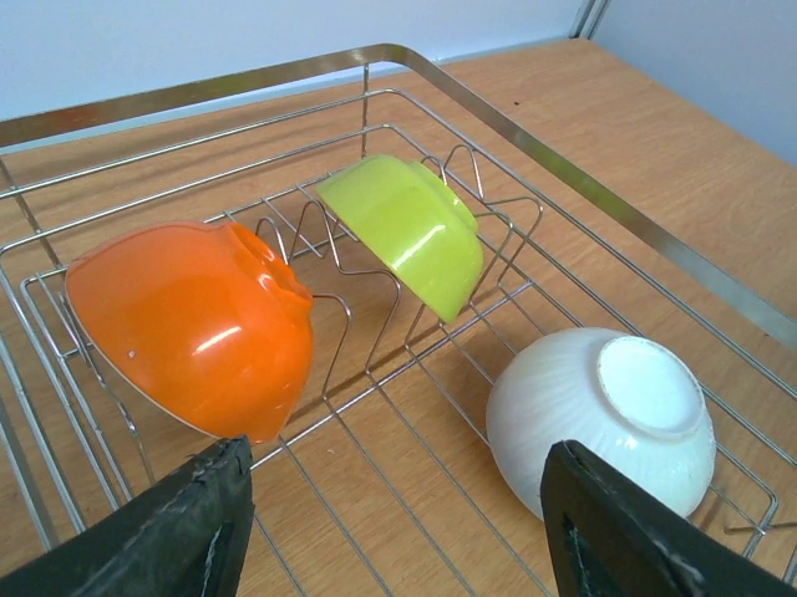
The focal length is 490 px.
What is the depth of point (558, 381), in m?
0.24
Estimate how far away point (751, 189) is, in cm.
54.7
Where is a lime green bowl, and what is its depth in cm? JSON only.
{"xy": [414, 223], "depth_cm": 24.4}
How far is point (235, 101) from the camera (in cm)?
48.1
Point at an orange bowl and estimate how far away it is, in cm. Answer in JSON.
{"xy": [192, 307], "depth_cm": 18.3}
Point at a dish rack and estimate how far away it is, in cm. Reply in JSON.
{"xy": [382, 496], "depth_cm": 26.8}
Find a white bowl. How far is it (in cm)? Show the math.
Position in the image: (610, 391)
Opposite edges: (487, 424), (710, 420)
Size in pixels = √((710 - 487)² + (424 - 420)²) = 223 px
Physical size ≈ 10.7 cm
Depth = focal length × physical size / size in pixels = 490 × 10.7 / 223 = 23.5 cm
